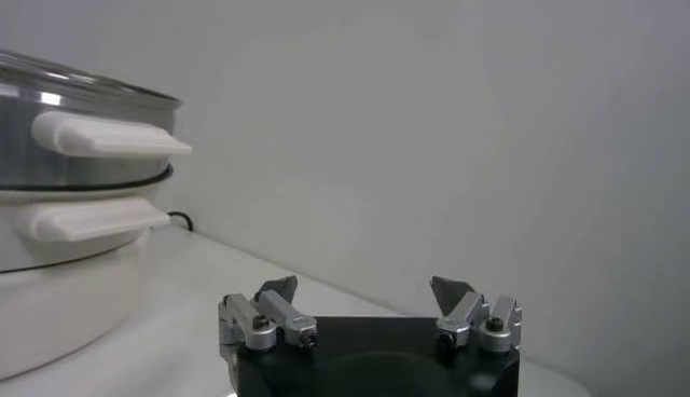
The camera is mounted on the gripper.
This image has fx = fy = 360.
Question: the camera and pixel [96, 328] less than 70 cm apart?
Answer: Yes.

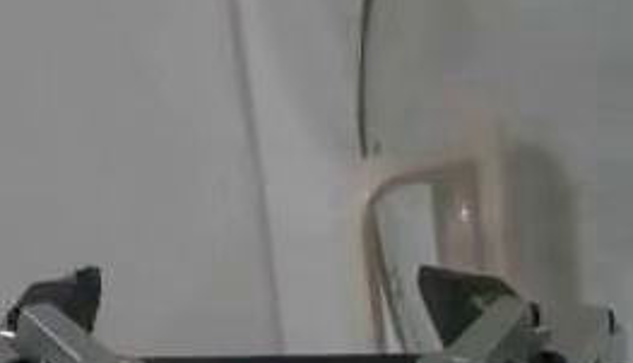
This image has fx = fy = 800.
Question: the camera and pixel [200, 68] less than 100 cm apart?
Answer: Yes.

